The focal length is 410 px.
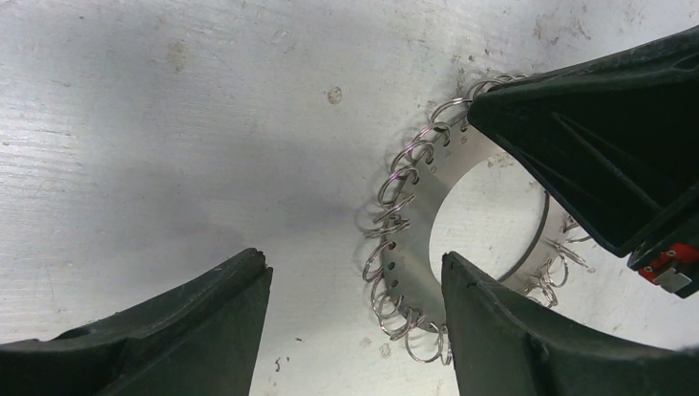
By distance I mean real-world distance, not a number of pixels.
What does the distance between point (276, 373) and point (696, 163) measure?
0.189m

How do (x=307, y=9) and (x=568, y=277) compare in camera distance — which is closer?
(x=307, y=9)

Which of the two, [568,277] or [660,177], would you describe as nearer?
[660,177]

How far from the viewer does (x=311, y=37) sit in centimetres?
15.4

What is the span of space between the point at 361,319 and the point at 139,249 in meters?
0.113

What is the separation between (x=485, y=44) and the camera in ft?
0.614

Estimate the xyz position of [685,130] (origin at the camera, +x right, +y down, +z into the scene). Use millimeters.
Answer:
(94, -19, 111)

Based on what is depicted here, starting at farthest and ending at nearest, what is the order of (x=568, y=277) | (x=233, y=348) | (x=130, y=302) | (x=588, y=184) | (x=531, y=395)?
(x=568, y=277) > (x=130, y=302) > (x=588, y=184) > (x=233, y=348) > (x=531, y=395)

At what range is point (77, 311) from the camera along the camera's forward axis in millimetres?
153

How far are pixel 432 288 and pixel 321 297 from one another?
6.5 centimetres

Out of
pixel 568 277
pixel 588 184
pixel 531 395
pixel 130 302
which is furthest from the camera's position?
pixel 568 277

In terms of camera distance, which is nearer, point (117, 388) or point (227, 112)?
point (117, 388)

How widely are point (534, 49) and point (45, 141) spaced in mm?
205

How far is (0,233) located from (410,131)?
154 mm

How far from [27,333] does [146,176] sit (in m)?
0.071

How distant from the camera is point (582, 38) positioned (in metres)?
0.211

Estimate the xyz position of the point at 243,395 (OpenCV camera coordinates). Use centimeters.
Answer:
(-3.2, 6.0, 12.5)

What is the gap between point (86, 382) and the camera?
2.25 inches

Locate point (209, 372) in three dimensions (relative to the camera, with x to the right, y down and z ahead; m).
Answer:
(-0.033, 0.042, 0.099)

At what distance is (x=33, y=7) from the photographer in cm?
12.0

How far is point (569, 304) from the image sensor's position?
301 millimetres

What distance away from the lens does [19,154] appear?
5.12 inches

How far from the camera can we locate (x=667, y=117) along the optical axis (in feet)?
0.371
